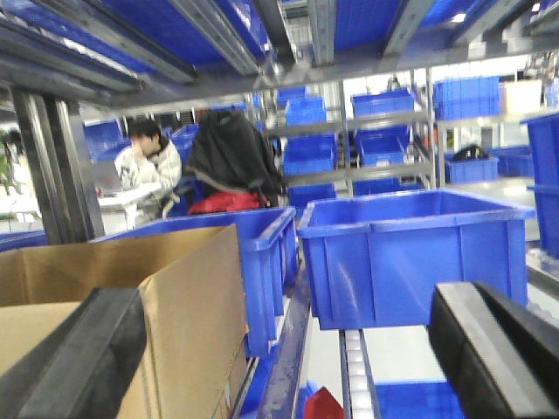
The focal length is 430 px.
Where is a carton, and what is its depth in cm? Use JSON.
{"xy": [185, 272], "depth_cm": 37.8}
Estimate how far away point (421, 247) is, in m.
0.672
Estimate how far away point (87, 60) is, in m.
0.882
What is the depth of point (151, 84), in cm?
112.4
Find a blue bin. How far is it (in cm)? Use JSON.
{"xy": [379, 250], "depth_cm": 68.1}
